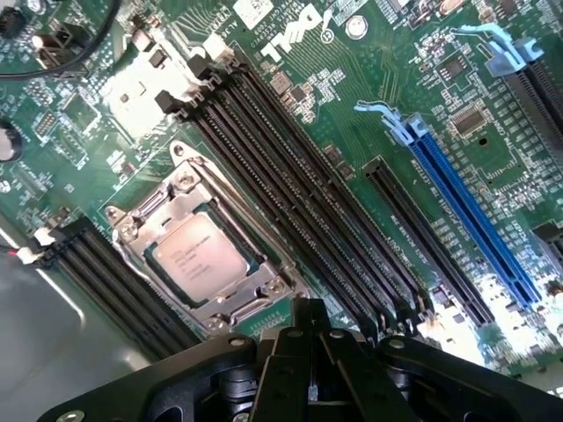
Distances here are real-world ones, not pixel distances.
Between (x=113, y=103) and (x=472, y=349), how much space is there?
213mm

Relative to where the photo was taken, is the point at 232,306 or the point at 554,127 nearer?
the point at 554,127

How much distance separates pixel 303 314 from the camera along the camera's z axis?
5.31 inches

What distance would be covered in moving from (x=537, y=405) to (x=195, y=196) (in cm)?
14.0

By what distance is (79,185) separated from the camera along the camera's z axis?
0.186m

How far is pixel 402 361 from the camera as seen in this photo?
0.315ft

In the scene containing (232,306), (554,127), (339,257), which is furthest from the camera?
(232,306)

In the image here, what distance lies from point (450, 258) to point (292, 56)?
10.9 cm

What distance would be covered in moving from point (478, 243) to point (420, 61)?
77 millimetres

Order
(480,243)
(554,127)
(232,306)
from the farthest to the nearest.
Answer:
(232,306) → (480,243) → (554,127)

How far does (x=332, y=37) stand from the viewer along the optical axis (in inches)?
5.30

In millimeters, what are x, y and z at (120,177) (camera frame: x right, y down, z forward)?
(-83, -20, 178)

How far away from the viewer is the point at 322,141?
0.150 metres

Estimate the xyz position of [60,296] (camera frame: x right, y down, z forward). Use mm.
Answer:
(-133, 49, 207)

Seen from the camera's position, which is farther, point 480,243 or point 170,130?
point 170,130

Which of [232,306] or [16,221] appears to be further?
[16,221]

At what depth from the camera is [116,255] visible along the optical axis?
194mm

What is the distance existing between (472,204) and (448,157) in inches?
0.84

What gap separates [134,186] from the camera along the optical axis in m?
0.178

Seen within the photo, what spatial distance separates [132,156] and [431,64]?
0.141 meters

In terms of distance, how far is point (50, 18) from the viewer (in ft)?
0.509

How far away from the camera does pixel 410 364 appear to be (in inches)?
3.73

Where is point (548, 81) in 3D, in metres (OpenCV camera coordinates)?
(0.091, -0.045, 0.116)
